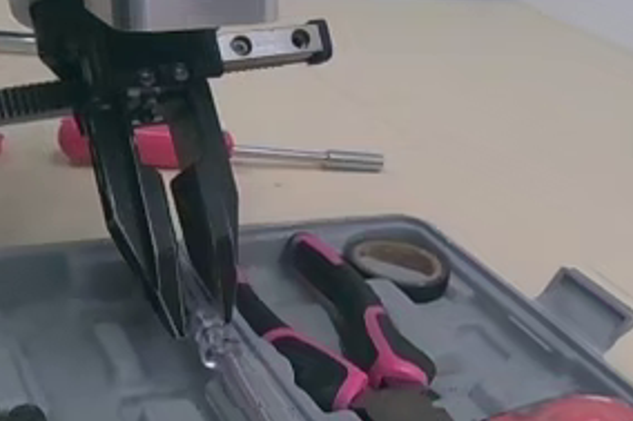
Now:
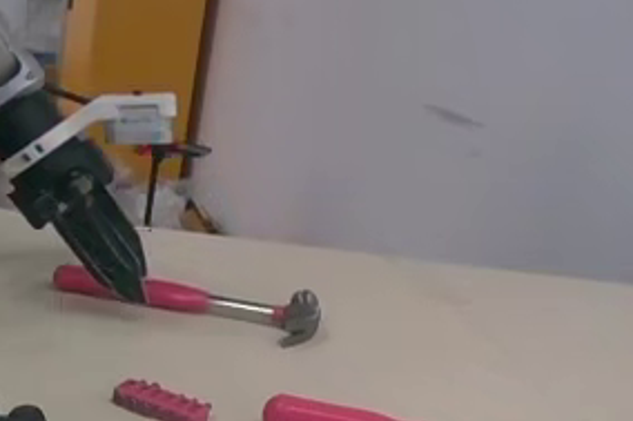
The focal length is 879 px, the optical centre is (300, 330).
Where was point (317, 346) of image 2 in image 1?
hidden
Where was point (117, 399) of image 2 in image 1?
out of view
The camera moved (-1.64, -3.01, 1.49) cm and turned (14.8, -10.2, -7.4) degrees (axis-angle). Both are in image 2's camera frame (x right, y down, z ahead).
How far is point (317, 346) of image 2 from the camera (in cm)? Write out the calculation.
Same point in image 1: hidden, so can't triangulate
Estimated depth: about 56.1 cm
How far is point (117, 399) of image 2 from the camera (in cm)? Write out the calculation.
Same point in image 1: out of view, so can't triangulate
Estimated depth: about 43.8 cm
